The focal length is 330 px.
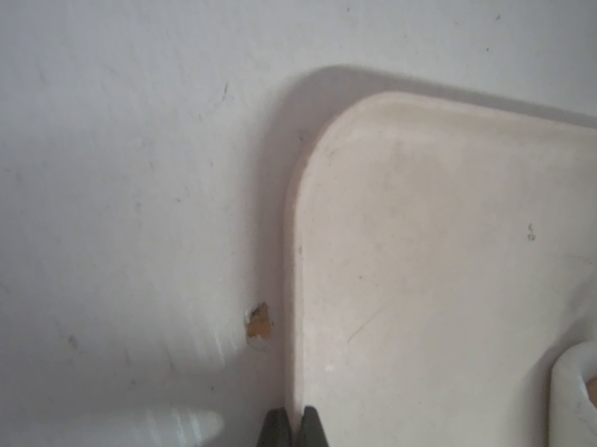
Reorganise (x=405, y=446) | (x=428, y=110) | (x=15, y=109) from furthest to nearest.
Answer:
(x=405, y=446) > (x=428, y=110) > (x=15, y=109)

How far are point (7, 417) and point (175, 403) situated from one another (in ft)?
0.119

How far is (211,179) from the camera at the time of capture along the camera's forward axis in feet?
0.256

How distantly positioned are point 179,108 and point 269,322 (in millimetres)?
58

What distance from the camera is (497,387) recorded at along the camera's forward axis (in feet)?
0.541

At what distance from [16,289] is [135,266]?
0.023m

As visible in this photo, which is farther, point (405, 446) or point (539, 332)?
point (539, 332)

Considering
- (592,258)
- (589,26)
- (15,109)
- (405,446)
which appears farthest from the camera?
(592,258)

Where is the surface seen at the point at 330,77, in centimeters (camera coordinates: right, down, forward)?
(0.8, -3.7, 9.0)

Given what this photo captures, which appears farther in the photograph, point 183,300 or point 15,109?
point 183,300

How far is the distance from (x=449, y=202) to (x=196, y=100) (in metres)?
0.093

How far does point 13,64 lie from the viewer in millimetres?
55

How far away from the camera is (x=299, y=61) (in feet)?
0.281

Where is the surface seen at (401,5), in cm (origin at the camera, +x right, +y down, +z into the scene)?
(3.0, -6.2, 10.3)

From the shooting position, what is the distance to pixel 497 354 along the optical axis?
0.160 meters

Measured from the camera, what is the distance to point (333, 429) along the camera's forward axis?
0.362ft

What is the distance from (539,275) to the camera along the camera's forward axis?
0.169m

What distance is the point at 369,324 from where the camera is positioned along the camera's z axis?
112 mm

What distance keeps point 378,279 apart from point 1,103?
0.346ft

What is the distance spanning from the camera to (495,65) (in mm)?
130

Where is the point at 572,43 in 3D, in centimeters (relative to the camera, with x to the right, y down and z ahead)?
(11.7, -7.4, 15.8)

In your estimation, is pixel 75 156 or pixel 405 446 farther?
pixel 405 446

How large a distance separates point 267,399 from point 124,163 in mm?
73
